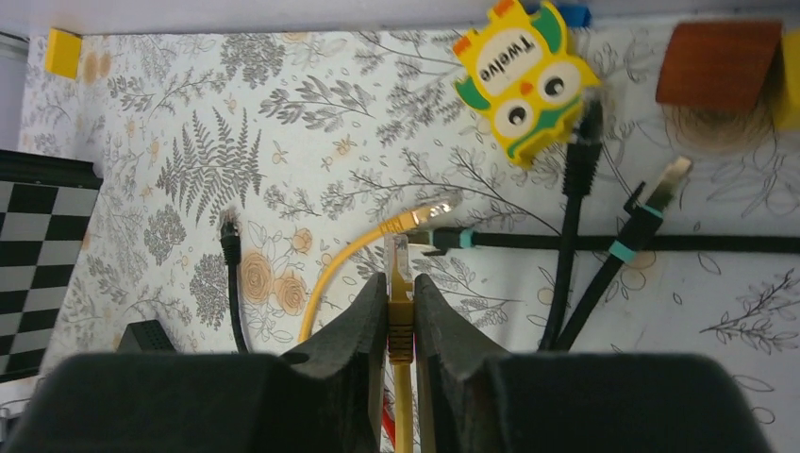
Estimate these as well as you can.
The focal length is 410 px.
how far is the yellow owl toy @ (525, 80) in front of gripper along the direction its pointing 8.3 centimeters.
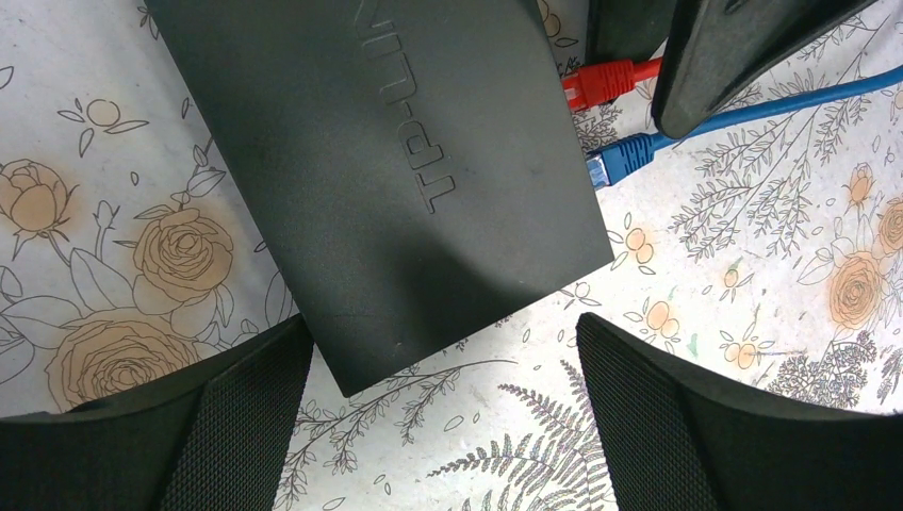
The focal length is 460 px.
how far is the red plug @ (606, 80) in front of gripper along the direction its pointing 6.7 centimeters.
